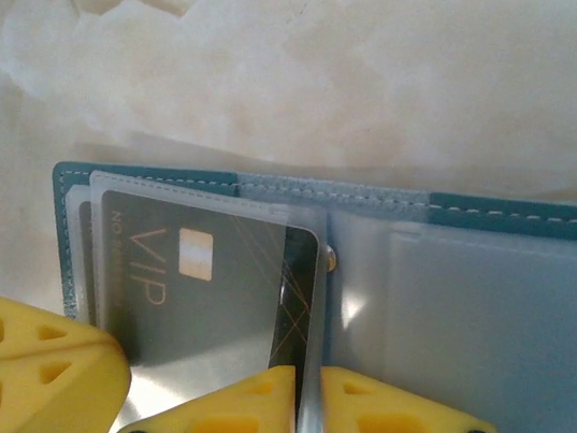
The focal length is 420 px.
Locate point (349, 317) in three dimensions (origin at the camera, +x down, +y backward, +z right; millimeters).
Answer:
(22, -90, 13)

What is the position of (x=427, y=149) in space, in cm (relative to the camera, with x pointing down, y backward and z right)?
(-1.3, -7.9, 2.6)

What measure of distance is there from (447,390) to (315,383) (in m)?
0.029

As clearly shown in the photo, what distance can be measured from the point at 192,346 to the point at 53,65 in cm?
8.8

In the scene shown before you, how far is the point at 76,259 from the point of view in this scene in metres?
0.124

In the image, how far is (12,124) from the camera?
0.445 feet

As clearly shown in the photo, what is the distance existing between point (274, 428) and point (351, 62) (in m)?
0.067

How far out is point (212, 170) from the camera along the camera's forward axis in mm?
102

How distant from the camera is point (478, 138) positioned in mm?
74

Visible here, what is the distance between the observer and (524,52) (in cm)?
6.9

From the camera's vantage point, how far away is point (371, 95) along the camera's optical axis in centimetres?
8.2

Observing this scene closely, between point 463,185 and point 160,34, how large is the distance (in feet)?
0.256

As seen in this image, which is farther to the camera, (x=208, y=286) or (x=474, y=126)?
(x=208, y=286)

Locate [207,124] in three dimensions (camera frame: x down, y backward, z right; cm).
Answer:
(-2.2, -10.1, -1.9)

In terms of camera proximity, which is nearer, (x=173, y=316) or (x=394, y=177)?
(x=394, y=177)

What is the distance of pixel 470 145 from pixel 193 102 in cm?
6.3

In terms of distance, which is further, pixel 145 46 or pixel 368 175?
pixel 145 46

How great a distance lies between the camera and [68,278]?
0.128 m

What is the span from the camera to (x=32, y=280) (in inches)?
5.72

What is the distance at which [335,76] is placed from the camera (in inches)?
3.34
